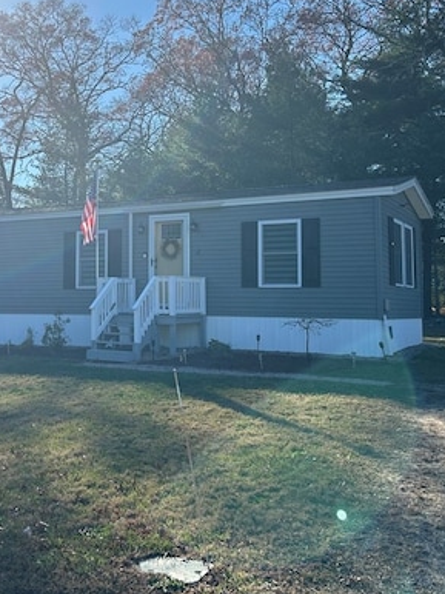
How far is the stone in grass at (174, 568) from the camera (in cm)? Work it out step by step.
Edge pixels: (140, 561), (206, 574)
Actual span ≈ 37.5 cm
Span in the image = √((206 − 140)² + (574 − 561)²) = 67 px
Focal length ≈ 680 px
Depth = focal length × actual span / span in the image = 680 × 37.5 / 67 = 380.6 cm
